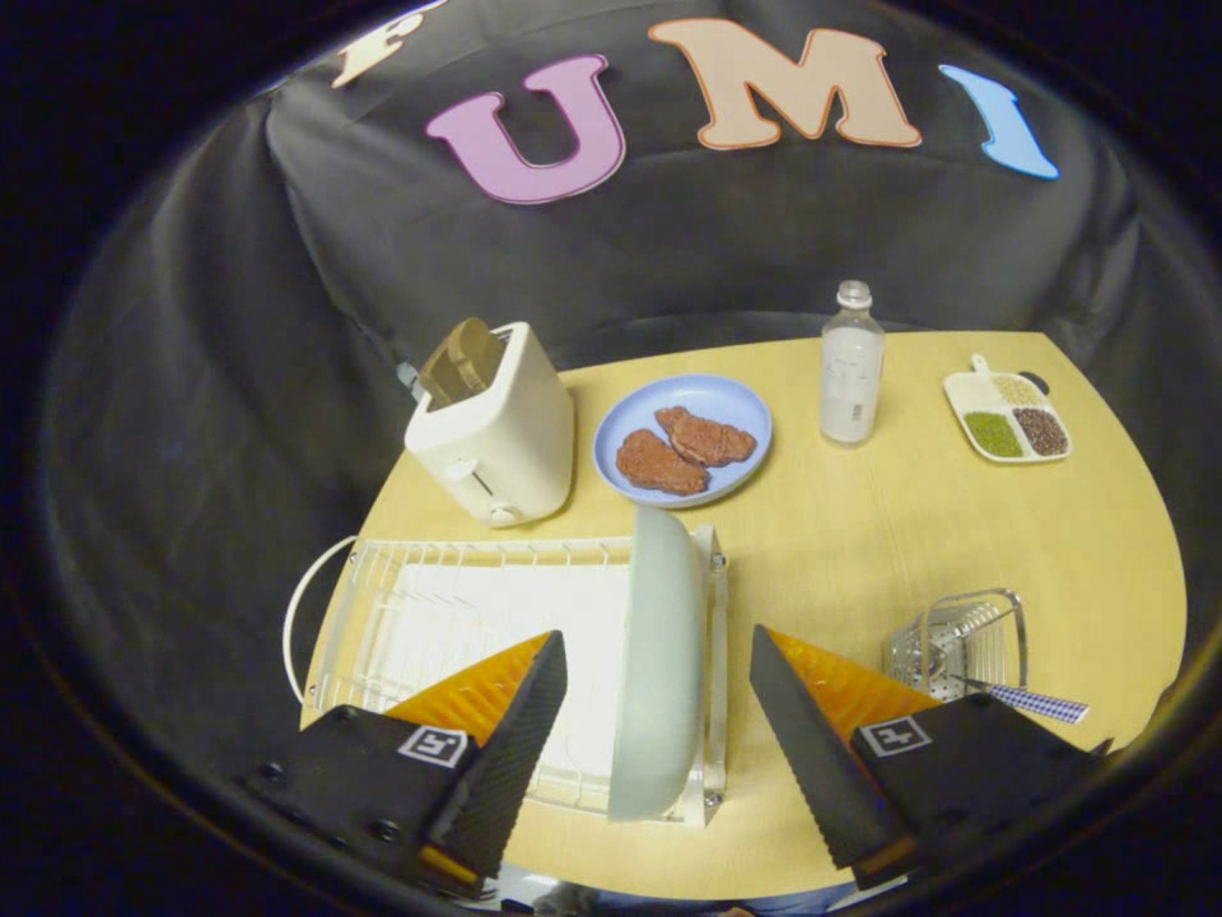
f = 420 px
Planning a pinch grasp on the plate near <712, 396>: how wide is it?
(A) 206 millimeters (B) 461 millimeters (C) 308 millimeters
A
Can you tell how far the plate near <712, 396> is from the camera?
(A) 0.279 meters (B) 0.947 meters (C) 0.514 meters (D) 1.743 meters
C
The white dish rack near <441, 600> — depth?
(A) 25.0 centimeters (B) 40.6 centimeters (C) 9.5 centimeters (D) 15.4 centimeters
B
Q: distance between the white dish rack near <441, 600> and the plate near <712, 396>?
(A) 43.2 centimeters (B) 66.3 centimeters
A
